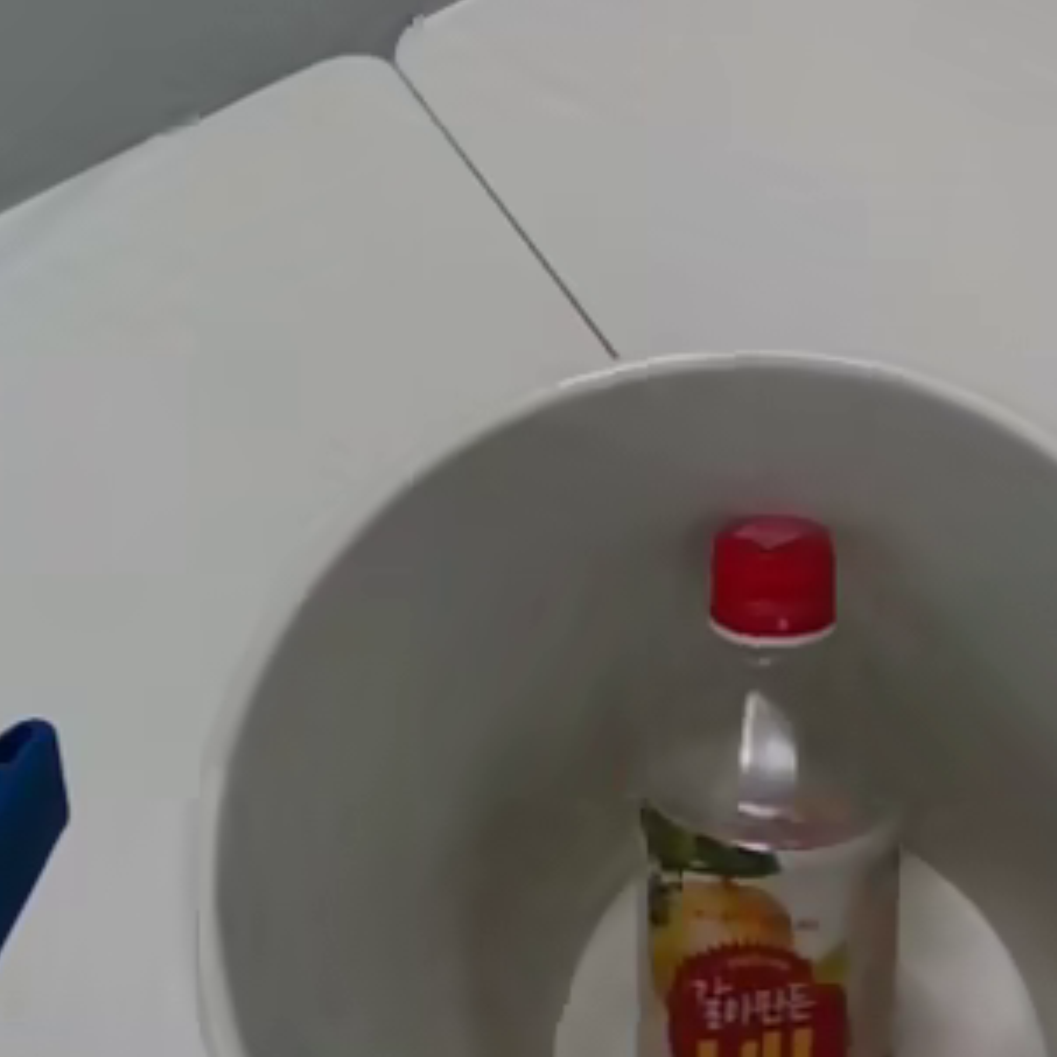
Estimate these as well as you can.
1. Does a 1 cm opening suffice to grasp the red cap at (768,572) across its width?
No
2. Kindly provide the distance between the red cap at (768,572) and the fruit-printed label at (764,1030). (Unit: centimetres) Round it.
Looks like 11 cm.
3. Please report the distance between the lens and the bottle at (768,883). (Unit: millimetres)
329 mm from the camera.
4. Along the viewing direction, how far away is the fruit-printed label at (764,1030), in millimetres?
It's 334 mm away.
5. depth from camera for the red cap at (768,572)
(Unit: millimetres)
The camera is 342 mm from the red cap at (768,572).
